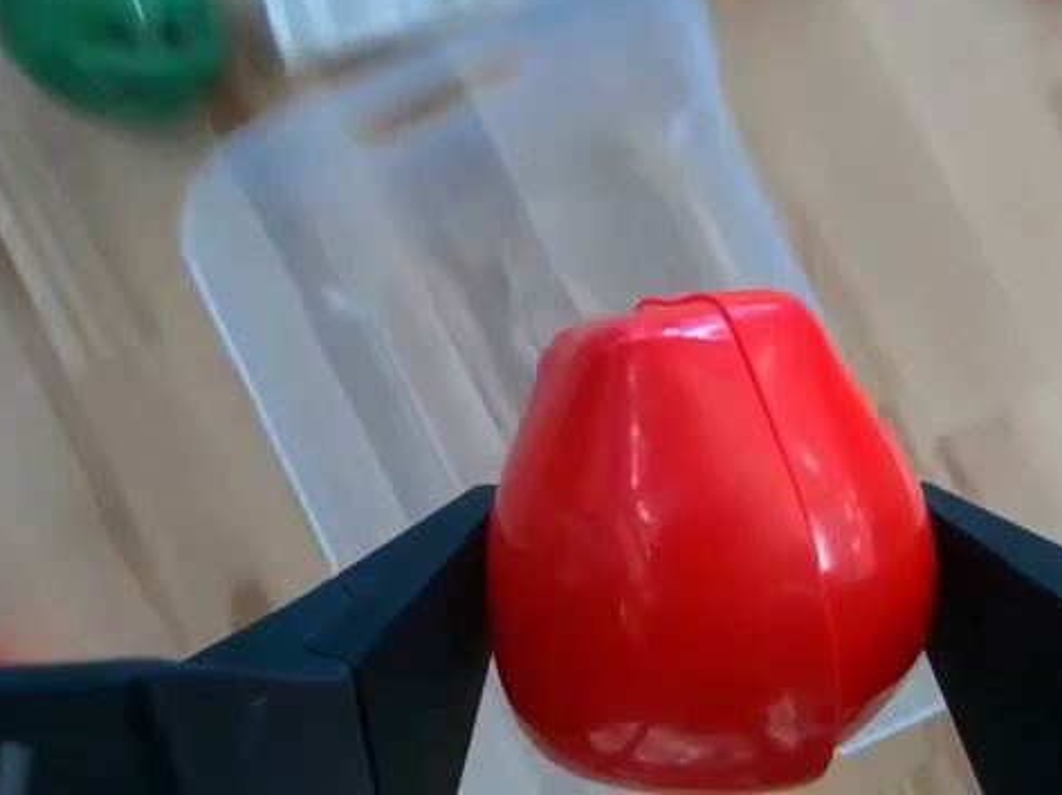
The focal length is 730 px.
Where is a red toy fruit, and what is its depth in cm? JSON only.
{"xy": [706, 537], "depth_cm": 7.4}
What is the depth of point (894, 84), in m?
0.251
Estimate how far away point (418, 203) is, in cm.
25.4
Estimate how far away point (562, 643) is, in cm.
7.7
